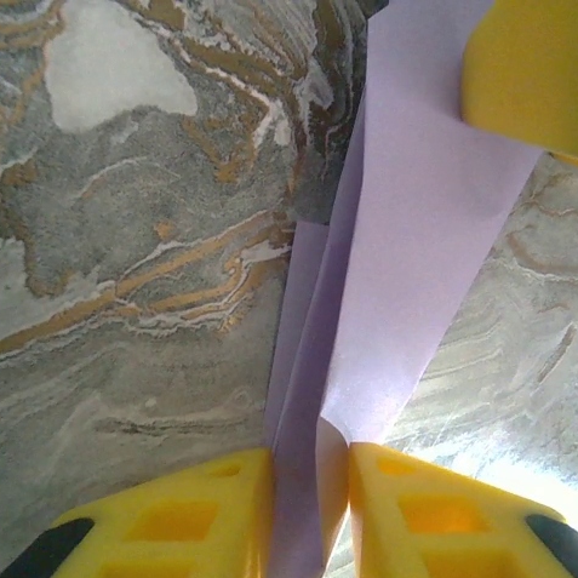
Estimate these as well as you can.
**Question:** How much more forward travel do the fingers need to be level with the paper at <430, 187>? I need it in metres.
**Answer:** 0.033

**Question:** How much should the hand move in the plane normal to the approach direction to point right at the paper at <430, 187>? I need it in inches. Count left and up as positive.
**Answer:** (-1.1, 1.9)

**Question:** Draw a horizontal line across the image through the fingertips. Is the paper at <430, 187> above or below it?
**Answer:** above

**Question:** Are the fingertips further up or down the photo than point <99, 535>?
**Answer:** up

